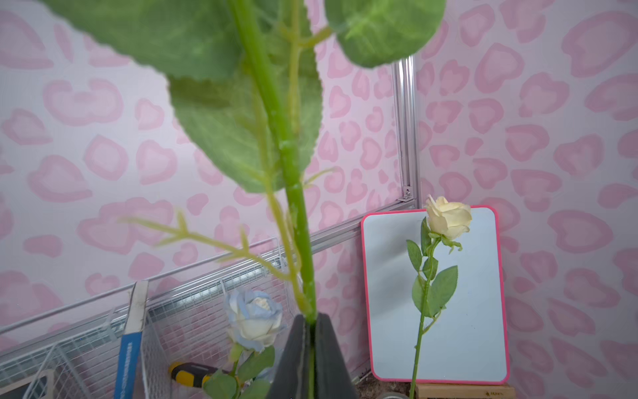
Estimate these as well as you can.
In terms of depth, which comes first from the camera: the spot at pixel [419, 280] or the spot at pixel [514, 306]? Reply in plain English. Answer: The nearer one is the spot at pixel [419, 280].
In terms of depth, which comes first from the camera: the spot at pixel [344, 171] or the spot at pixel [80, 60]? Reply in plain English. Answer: The nearer one is the spot at pixel [80, 60].
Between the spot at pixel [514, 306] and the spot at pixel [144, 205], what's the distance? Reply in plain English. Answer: That's roughly 73.8 cm.
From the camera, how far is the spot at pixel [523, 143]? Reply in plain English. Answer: I'd estimate 40.2 cm.
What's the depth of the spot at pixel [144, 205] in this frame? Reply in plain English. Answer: It's 35.0 cm away.
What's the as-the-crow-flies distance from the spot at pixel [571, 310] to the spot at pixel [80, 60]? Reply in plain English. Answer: Roughly 85.6 cm in a straight line.
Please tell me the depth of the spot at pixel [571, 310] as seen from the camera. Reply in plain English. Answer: The spot at pixel [571, 310] sits about 40.0 cm away.
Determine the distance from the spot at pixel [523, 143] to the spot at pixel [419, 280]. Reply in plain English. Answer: Estimated: 30.9 cm.
